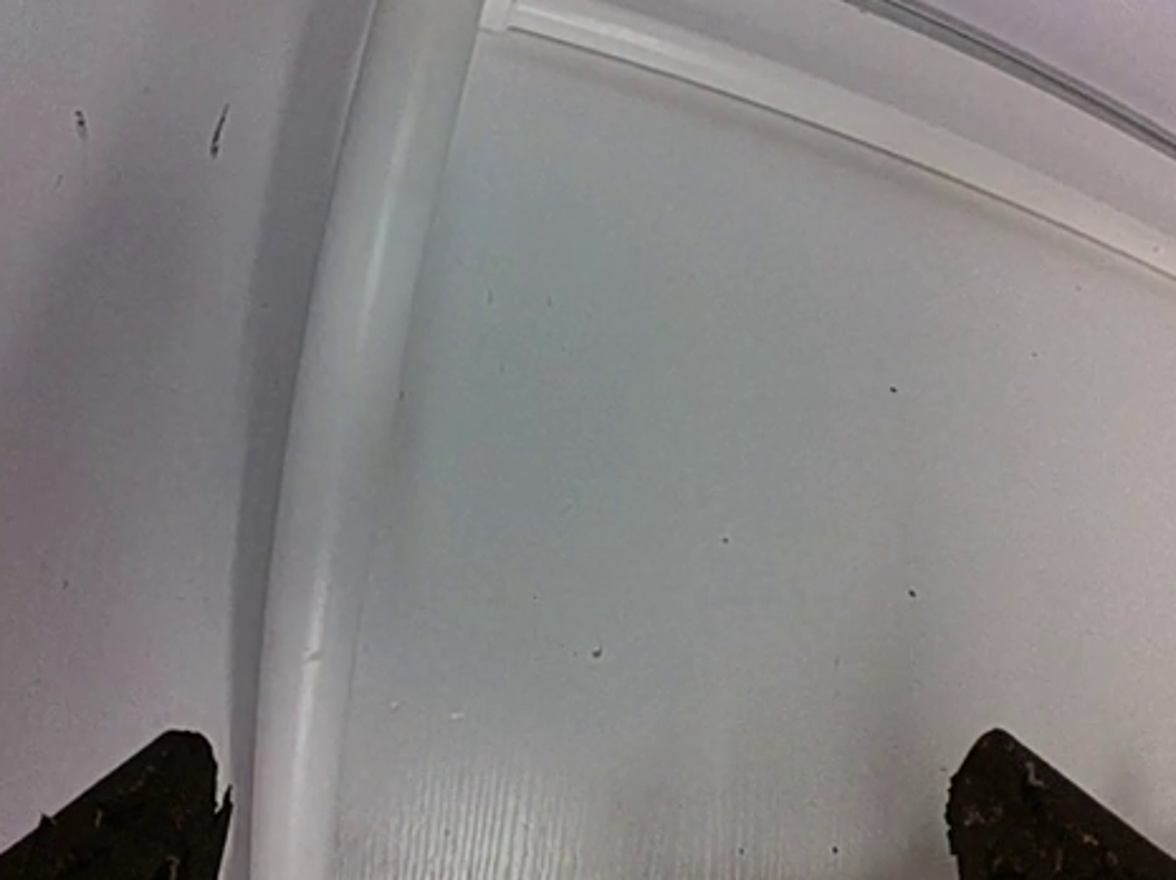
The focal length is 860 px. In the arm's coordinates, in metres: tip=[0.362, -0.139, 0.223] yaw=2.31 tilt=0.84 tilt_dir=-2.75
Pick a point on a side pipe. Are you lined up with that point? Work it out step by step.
Side pipe: at (352, 466)
Going straight down, the gripper lands at: (378, 680)
Offset right in the picture ≈ -0.022 m
Offset up in the picture ≈ 0.056 m
Picture right, in the arm's axes = (cos(yaw), sin(yaw)) = (cos(2.31), sin(2.31)) = (-0.674, 0.739)
Picture up, in the arm's axes = (-sin(yaw), cos(yaw)) = (-0.739, -0.674)
Move = offset right × picture right + offset up × picture up = -0.022 × (-0.674, 0.739) + 0.056 × (-0.739, -0.674) = (-0.027, -0.054) m
New position = tip + move = (0.362, -0.139) + (-0.027, -0.054) = (0.335, -0.193) m
Length of the move = √((-0.027)² + (-0.054)²) = 0.060 m
Lined up (within 0.02 m)? 0.060 ≥ 0.02, so no
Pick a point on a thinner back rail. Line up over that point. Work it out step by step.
Thinner back rail: at (919, 137)
Going straight down, the gripper lands at: (378, 680)
Offset right in the picture ≈ 0.262 m
Offset up in the picture ≈ 0.268 m
Picture right, in the arm's axes = (cos(yaw), sin(yaw)) = (cos(2.31), sin(2.31)) = (-0.674, 0.739)
Picture up, in the arm's axes = (-sin(yaw), cos(yaw)) = (-0.739, -0.674)
Move = offset right × picture right + offset up × picture up = 0.262 × (-0.674, 0.739) + 0.268 × (-0.739, -0.674) = (-0.375, 0.013) m
New position = tip + move = (0.362, -0.139) + (-0.375, 0.013) = (-0.013, -0.126) m
Length of the move = √((-0.375)² + 0.013²) = 0.375 m
Lined up before the move (within 0.02 m)? 0.375 ≥ 0.02, so no
